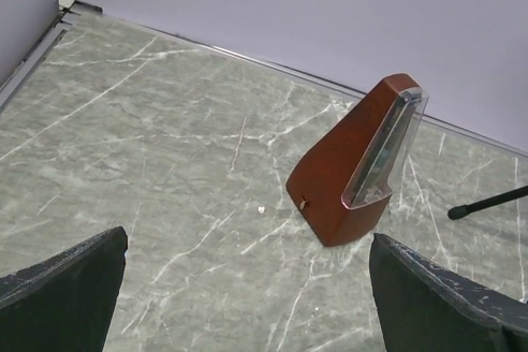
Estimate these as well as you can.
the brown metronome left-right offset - right by 85mm
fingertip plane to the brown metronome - 224mm
